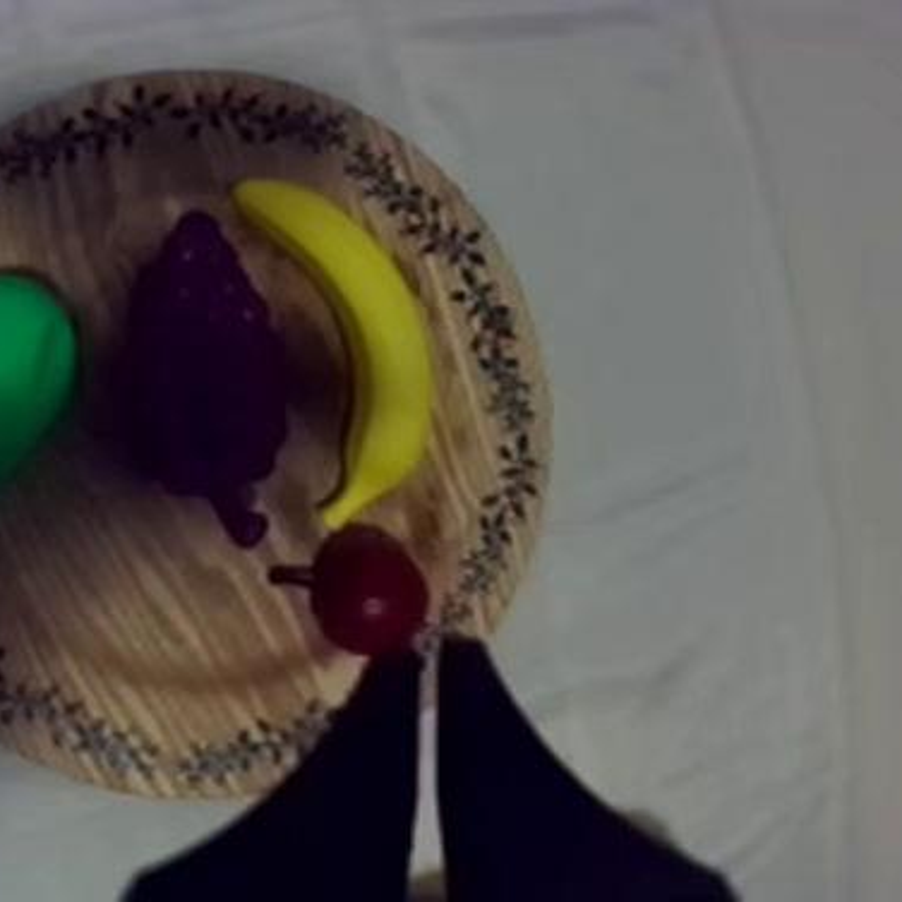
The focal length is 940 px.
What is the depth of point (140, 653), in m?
0.355
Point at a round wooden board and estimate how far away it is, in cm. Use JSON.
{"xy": [94, 627], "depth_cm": 34.7}
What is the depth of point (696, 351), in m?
0.460
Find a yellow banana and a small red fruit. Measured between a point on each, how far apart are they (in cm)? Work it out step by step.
Yellow banana: pixel (325, 238), depth ≈ 35.3 cm
Small red fruit: pixel (363, 576), depth ≈ 36.7 cm
Difference across the image ≈ 13.3 cm
Depth difference = 36.7 - 35.3 = 1.4 cm
Distance = √(difference across the image² + depth difference²) = √(13.3² + 1.4²) = 13.4 cm
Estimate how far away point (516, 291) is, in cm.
41.2
